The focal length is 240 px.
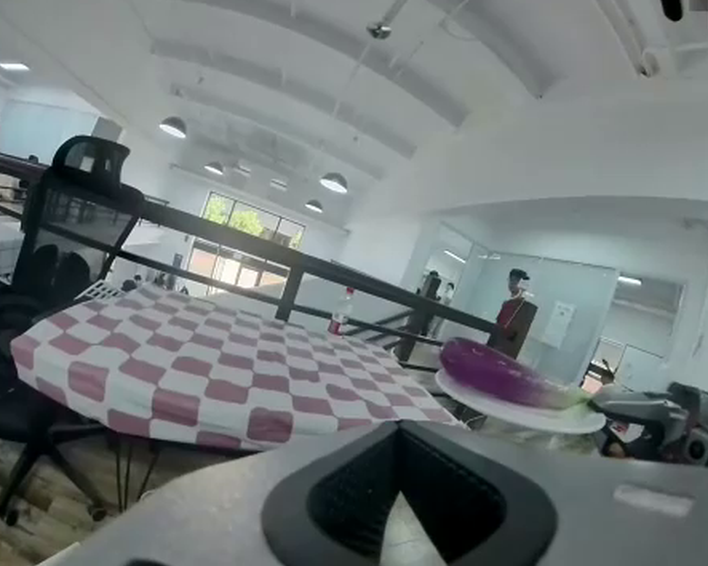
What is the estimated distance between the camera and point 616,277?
2.27 metres

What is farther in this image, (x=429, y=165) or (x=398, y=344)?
(x=429, y=165)

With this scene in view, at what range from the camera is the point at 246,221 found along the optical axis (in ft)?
21.23

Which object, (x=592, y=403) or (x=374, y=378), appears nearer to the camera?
(x=592, y=403)

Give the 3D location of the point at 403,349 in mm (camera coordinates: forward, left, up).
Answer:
(2905, -613, -833)

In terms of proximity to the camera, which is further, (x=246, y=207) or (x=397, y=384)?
(x=246, y=207)

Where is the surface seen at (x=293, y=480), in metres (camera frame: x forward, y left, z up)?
(0.059, 0.020, -0.058)

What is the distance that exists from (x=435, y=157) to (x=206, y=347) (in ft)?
13.73

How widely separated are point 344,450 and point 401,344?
297.0cm

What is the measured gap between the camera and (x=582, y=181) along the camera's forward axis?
1.41m

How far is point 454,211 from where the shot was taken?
121.42 inches

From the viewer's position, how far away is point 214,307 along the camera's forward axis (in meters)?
0.87

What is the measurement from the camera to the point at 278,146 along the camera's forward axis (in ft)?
17.23

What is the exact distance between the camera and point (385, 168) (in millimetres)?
5173

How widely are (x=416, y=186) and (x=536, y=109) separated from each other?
7.324 ft

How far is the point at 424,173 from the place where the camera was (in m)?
3.85

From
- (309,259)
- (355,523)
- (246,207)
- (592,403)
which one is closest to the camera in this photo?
(355,523)

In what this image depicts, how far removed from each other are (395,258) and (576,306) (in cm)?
312.6

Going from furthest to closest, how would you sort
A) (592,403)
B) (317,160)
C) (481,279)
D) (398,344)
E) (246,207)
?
1. (246,207)
2. (317,160)
3. (481,279)
4. (398,344)
5. (592,403)

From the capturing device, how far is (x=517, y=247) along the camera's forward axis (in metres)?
3.92

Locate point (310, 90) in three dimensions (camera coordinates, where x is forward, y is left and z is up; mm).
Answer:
(3536, 797, 3193)

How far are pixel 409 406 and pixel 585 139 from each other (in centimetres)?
261.2

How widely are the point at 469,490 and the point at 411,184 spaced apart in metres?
4.57
